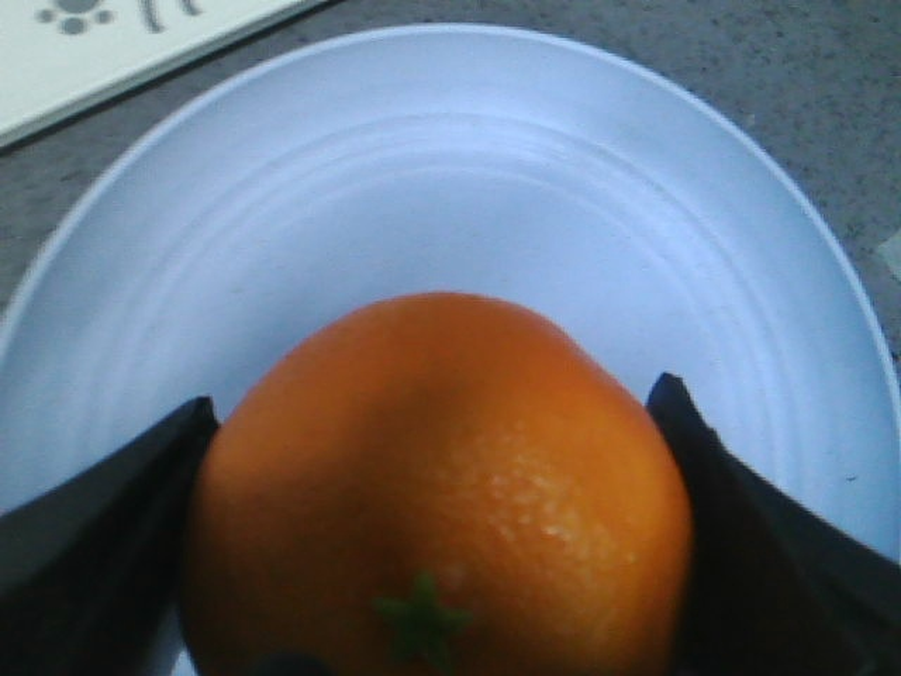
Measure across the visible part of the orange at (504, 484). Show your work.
True size: about 6.4 cm
Edges: (197, 484), (682, 484)
Size in the image = 682 - 197 = 485 px
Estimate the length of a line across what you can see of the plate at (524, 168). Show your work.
True size: about 20.9 cm
Edges: (41, 255), (868, 301)
Size in the image = sqrt((868 - 41)^2 + (301 - 255)^2) = 828 px
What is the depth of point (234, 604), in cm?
8.1
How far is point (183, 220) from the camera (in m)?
0.183
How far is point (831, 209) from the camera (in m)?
0.229
